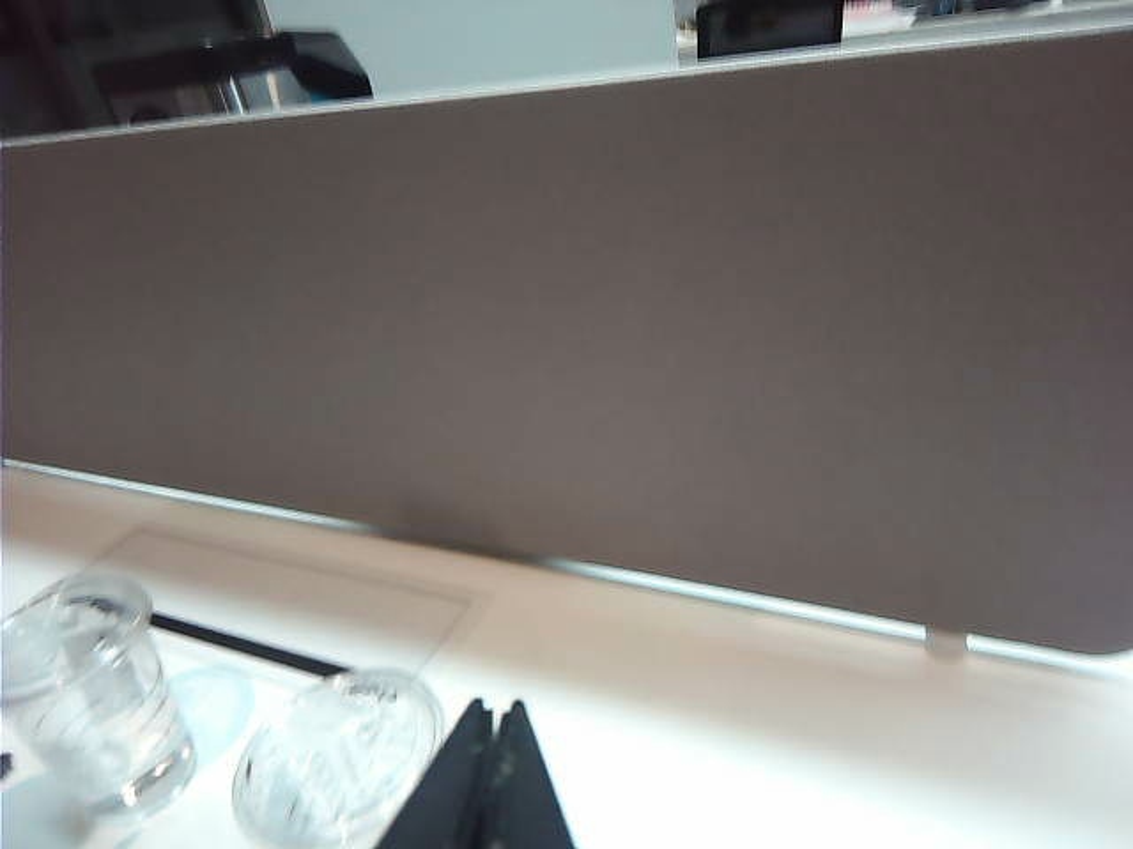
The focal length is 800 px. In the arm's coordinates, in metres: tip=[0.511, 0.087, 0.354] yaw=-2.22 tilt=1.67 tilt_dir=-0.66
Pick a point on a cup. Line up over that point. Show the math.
Cup: pixel (89, 703)
Where the gripper would land: below the image
Gap right in the image ≈ -0.292 m
Gap up in the image ≈ 0.251 m
Image right, in the arm's axes = (cos(yaw), sin(yaw)) = (cos(-2.22), sin(-2.22)) = (-0.605, -0.797)
Image up, in the arm's axes = (-sin(yaw), cos(yaw)) = (0.797, -0.605)
Move = gap right * image right + gap up * image up = -0.292 * (-0.605, -0.797) + 0.251 * (0.797, -0.605) = (0.377, 0.081) m
Goal = tip + move = (0.511, 0.087) + (0.377, 0.081) = (0.888, 0.168) m
Length of the move = sqrt(0.377^2 + 0.081^2) = 0.386 m
Lined up to begin with (within 0.02 m)? 0.386 >= 0.02, so no
